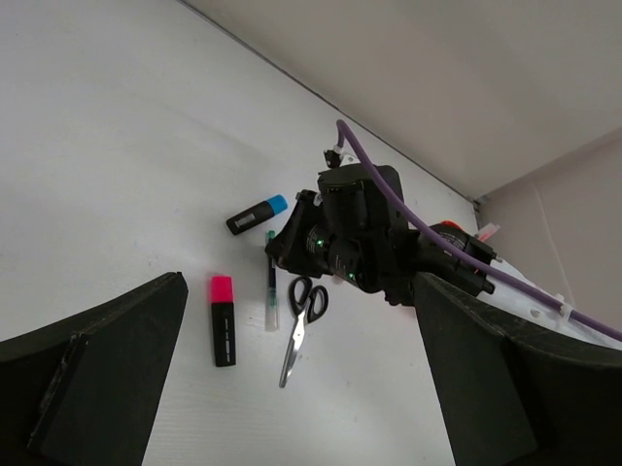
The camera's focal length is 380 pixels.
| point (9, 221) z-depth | 35.3 centimetres. |
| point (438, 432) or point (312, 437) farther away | Point (438, 432). |
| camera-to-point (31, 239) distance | 35.9 centimetres. |
